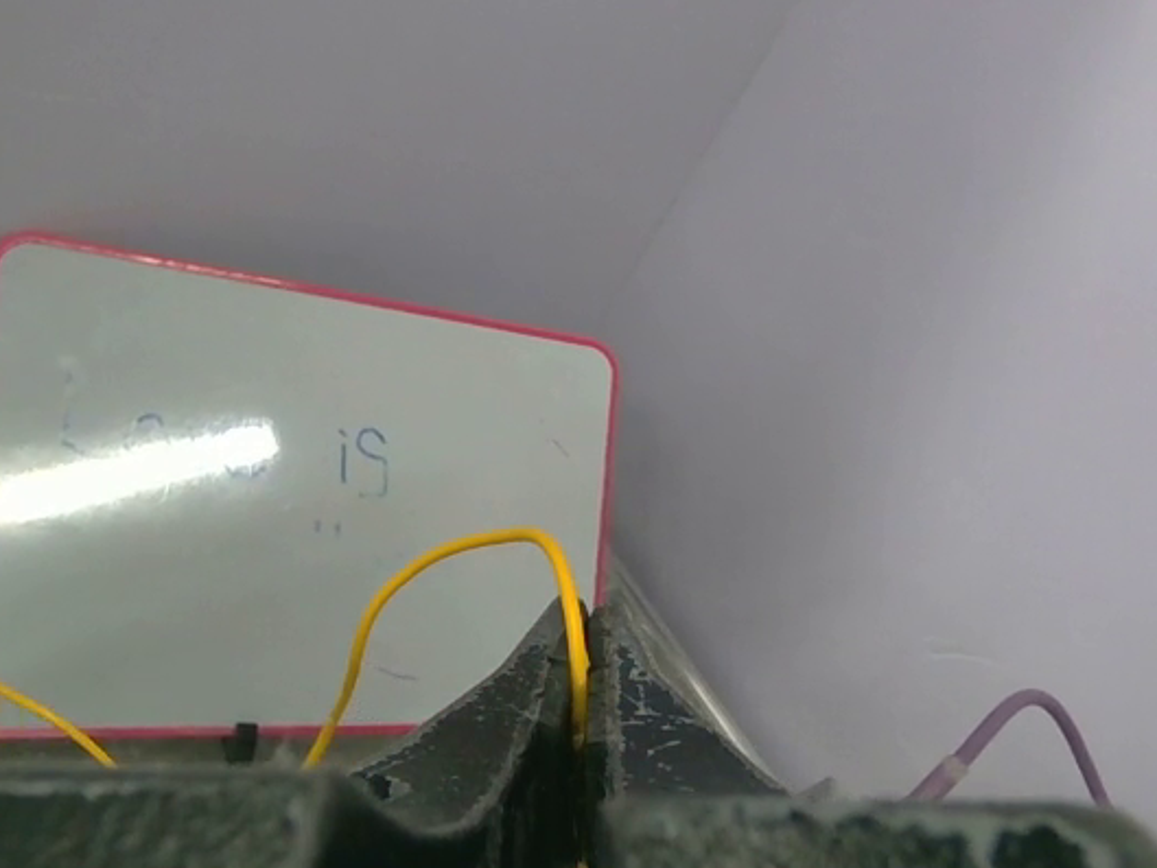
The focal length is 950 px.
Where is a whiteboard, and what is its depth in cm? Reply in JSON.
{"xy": [248, 434], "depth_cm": 61.5}
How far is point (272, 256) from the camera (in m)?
0.670
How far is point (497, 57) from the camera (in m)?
0.650
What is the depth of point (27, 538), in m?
0.554
